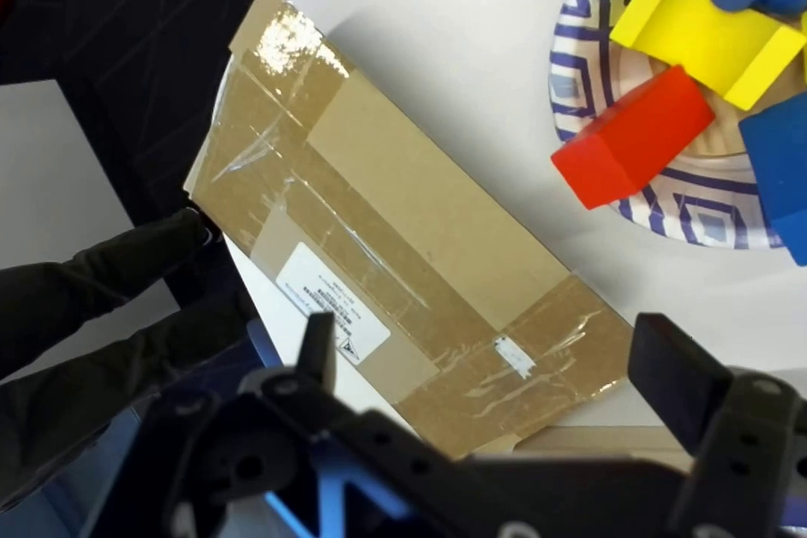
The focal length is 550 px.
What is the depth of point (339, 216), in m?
0.295
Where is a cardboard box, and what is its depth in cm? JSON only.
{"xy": [415, 232], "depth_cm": 27.2}
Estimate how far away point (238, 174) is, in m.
0.324
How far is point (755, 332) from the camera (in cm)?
27.5
